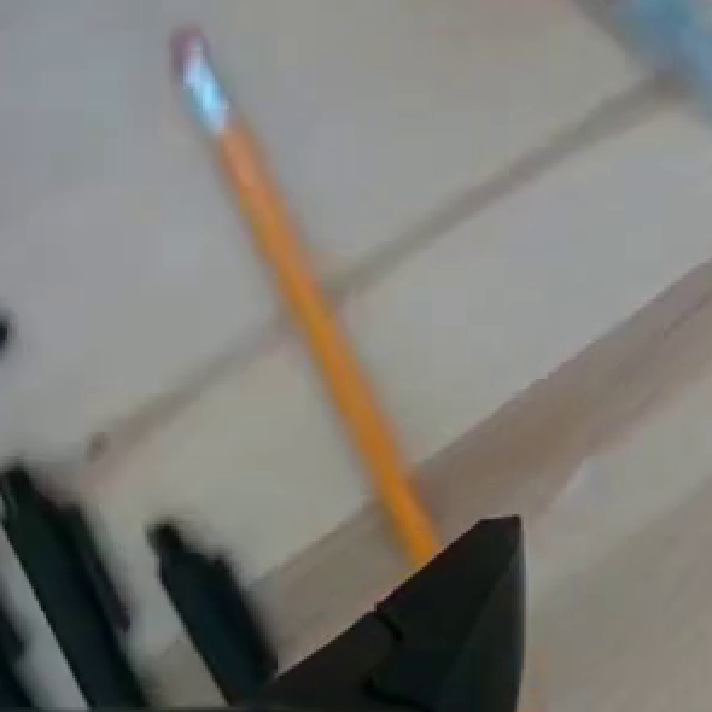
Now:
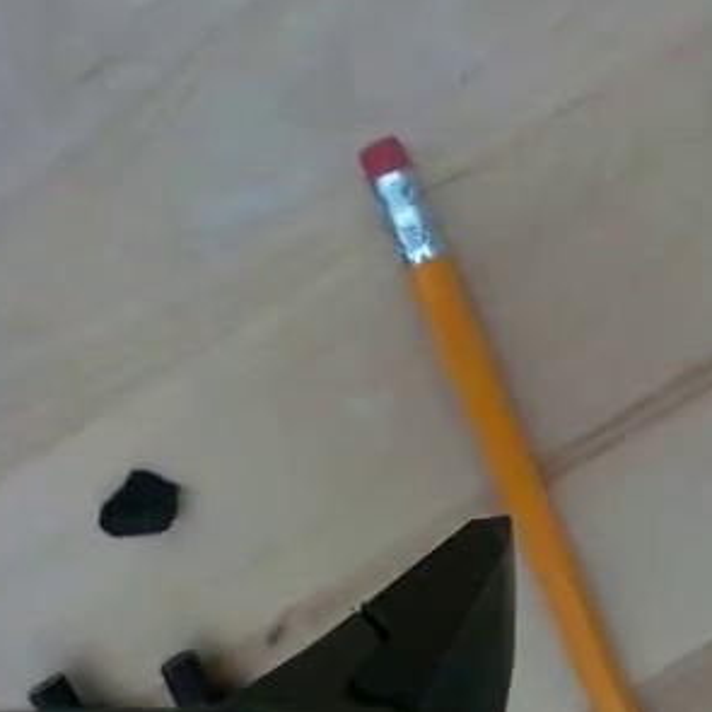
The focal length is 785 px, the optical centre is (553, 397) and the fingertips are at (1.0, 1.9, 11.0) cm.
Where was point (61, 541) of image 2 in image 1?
out of view
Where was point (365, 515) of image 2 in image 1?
[177, 336]
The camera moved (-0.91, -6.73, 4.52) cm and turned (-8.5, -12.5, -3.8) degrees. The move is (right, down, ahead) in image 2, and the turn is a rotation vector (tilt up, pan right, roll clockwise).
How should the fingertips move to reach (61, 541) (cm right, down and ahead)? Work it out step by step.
In image 1: out of view, so can't triangulate
Depth ~ 14.3 cm
Right of the camera ~ -9.1 cm
Down from the camera ~ 2.7 cm
From the fingertips = (right, down, depth) - fingertips = (-9.1, 2.7, 14.3) - (1.0, 1.9, 11.0) = (-10.1, 0.8, 3.3) cm
Between the fingers? no
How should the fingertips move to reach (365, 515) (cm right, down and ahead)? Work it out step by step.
In image 1: (177, 336)
Lens distortion: small
Corrected for the turn = (177, 336) rotated by (8.5, 12.5, 3.8) degrees = (373, 207)
Shift in y = 207 - 515 = -308 px
Pixels from centre = 207 - 397 = -190 px
Depth = (focal length * move down - pixels from centre * move ahead) / shift = (785 * (-6.73) - (-190) * 4.52) / (-308) = (-5283.05 - (-858.8)) / (-308) = -4424.25 / (-308) = 14.4 cm
Right of the camera = (x - centre x) * depth / focal length = (365 - 553) * 14.4 / 785 = -3.4 cm
Down from the camera = (y - centre y) * depth / focal length = (515 - 397) * 14.4 / 785 = 2.2 cm
From the fingertips = (right, down, depth) - fingertips = (-3.4, 2.2, 14.4) - (1.0, 1.9, 11.0) = (-4.4, 0.3, 3.4) cm
Between the fingers? no
